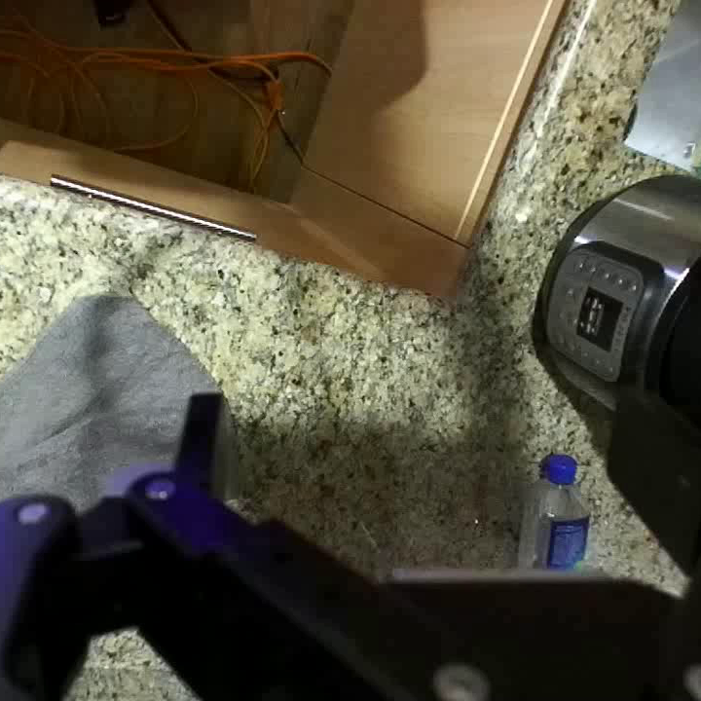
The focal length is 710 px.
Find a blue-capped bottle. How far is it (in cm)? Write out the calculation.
Location: (551, 534)
Endpoints: (524, 509), (589, 514)
Span in pixels = √((589 − 524)² + (514 − 509)²) = 65 px
Physical span ≈ 7.1 cm
Distance = focal length × physical span ÷ span in pixels = 710 × 7.1 ÷ 65 = 77.6 cm
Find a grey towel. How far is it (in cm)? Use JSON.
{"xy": [79, 417], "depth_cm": 62.3}
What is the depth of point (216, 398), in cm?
15.0
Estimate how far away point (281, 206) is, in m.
1.403
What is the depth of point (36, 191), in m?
0.583
